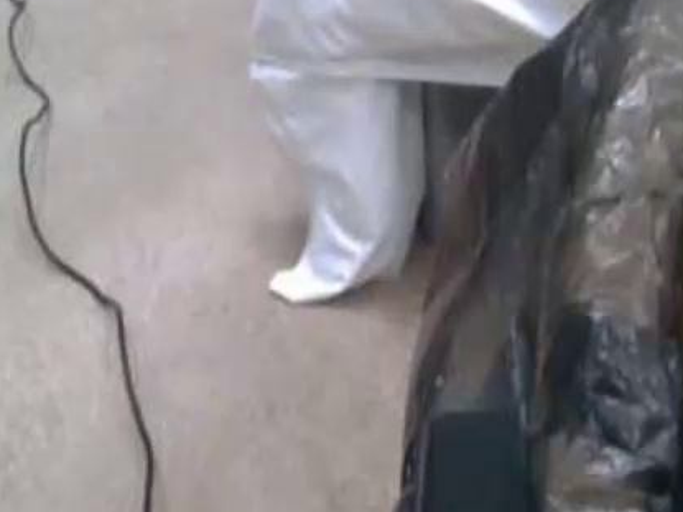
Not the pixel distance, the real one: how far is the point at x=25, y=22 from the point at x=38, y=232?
About 59.4 cm.
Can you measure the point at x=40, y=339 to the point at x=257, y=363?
About 25.2 cm.
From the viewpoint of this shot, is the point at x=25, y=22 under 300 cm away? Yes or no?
Yes.
